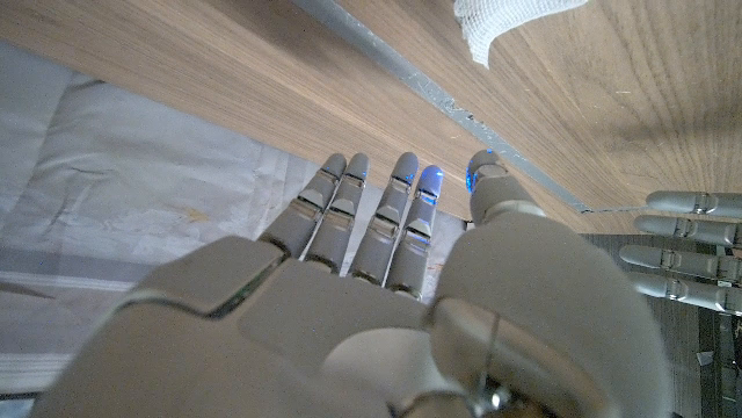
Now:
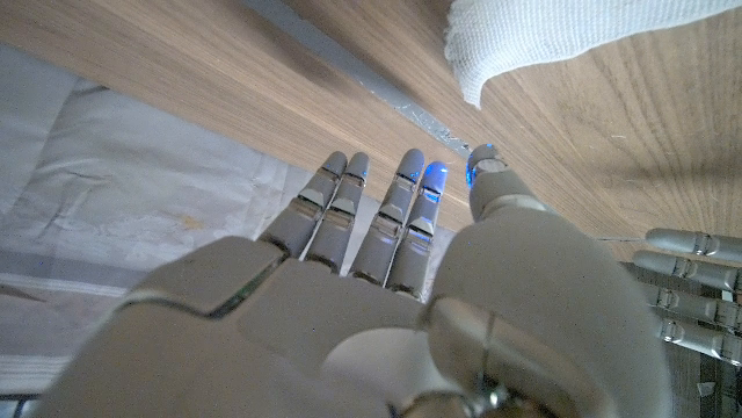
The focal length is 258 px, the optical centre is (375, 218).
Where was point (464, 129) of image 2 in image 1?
[469, 97]
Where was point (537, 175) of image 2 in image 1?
[540, 144]
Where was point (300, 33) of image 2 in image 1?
[306, 0]
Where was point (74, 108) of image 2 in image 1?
[71, 103]
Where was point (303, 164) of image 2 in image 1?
[304, 152]
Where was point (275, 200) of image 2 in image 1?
[278, 190]
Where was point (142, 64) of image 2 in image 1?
[140, 50]
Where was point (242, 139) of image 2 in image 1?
[242, 129]
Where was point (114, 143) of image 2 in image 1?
[113, 137]
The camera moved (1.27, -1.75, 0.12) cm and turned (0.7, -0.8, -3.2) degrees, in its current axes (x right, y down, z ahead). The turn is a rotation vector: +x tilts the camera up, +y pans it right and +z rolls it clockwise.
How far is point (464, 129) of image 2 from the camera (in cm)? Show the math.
Match in image 1: (469, 97)
Lens distortion: small, but non-square pixels can throw off triangulation
Estimated depth ≈ 21.2 cm
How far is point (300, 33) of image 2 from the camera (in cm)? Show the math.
Match in image 1: (306, 0)
Lens distortion: small, but non-square pixels can throw off triangulation
Estimated depth ≈ 15.4 cm
